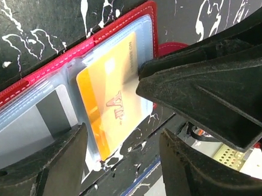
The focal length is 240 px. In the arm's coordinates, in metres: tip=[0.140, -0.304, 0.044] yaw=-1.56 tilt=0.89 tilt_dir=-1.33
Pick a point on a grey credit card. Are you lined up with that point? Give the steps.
Grey credit card: at (21, 134)
Going straight down, the gripper lands at: (100, 119)
Error right in the image: about -0.051 m
Error up in the image: about 0.028 m (as if seen from straight overhead; perspective puts the point's pixel below the landing spot)
Image right, in the arm's axes = (cos(yaw), sin(yaw)) = (cos(-1.56), sin(-1.56)) = (0.011, -1.000)
Image up, in the arm's axes = (-sin(yaw), cos(yaw)) = (1.000, 0.011)
Move = error right * image right + error up * image up = -0.051 * (0.011, -1.000) + 0.028 * (1.000, 0.011) = (0.027, 0.051) m
Target = tip + move = (0.140, -0.304) + (0.027, 0.051) = (0.167, -0.253) m
Distance to move = sqrt(0.027^2 + 0.051^2) = 0.058 m
Lined up (within 0.02 m)? 0.058 >= 0.02, so no
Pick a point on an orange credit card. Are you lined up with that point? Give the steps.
Orange credit card: at (111, 100)
Going straight down, the gripper lands at: (100, 119)
Error right in the image: about 0.011 m
Error up in the image: about 0.009 m
Image right, in the arm's axes = (cos(yaw), sin(yaw)) = (cos(-1.56), sin(-1.56)) = (0.011, -1.000)
Image up, in the arm's axes = (-sin(yaw), cos(yaw)) = (1.000, 0.011)
Move = error right * image right + error up * image up = 0.011 * (0.011, -1.000) + 0.009 * (1.000, 0.011) = (0.009, -0.011) m
Target = tip + move = (0.140, -0.304) + (0.009, -0.011) = (0.149, -0.315) m
Distance to move = sqrt(0.009^2 + (-0.011)^2) = 0.014 m
Lined up (within 0.02 m)? 0.014 < 0.02, so yes
